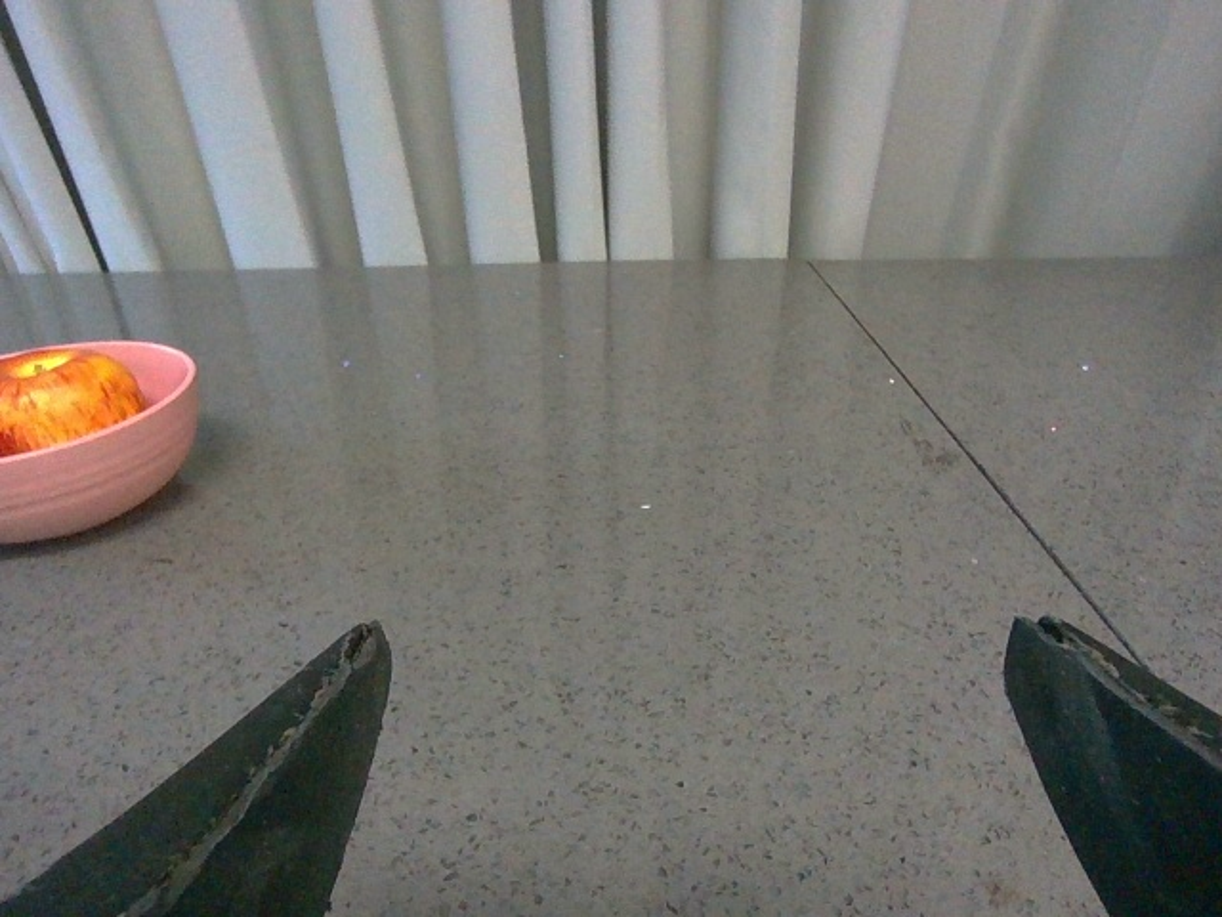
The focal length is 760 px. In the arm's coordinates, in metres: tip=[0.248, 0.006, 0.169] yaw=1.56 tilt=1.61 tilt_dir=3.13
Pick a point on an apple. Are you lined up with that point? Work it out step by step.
Apple: at (63, 398)
Going straight down, the gripper lands: below the picture
Gap right in the picture ≈ -0.245 m
Gap up in the picture ≈ 0.219 m
Picture right, in the arm's axes = (cos(yaw), sin(yaw)) = (cos(1.56), sin(1.56)) = (0.011, 1.000)
Picture up, in the arm's axes = (-sin(yaw), cos(yaw)) = (-1.000, 0.011)
Move = gap right × picture right + gap up × picture up = -0.245 × (0.011, 1.000) + 0.219 × (-1.000, 0.011) = (-0.222, -0.243) m
New position = tip + move = (0.248, 0.006) + (-0.222, -0.243) = (0.026, -0.237) m
Distance to move = √((-0.222)² + (-0.243)²) = 0.329 m
Lined up (within 0.02 m)? 0.329 ≥ 0.02, so no
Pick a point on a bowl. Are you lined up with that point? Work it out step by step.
Bowl: at (96, 476)
Going straight down, the gripper lands: below the picture
Gap right in the picture ≈ -0.216 m
Gap up in the picture ≈ 0.184 m
Picture right, in the arm's axes = (cos(yaw), sin(yaw)) = (cos(1.56), sin(1.56)) = (0.011, 1.000)
Picture up, in the arm's axes = (-sin(yaw), cos(yaw)) = (-1.000, 0.011)
Move = gap right × picture right + gap up × picture up = -0.216 × (0.011, 1.000) + 0.184 × (-1.000, 0.011) = (-0.186, -0.214) m
New position = tip + move = (0.248, 0.006) + (-0.186, -0.214) = (0.062, -0.208) m
Distance to move = √((-0.186)² + (-0.214)²) = 0.284 m
Lined up (within 0.02 m)? 0.284 ≥ 0.02, so no
